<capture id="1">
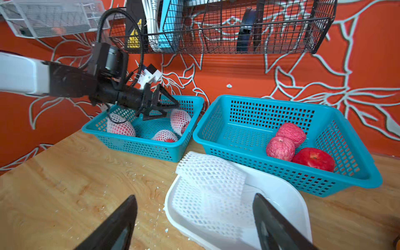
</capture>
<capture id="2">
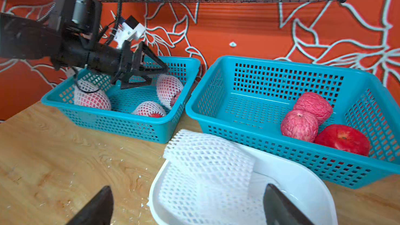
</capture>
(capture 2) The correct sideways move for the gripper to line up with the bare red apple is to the right.
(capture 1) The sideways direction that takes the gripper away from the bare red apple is left.
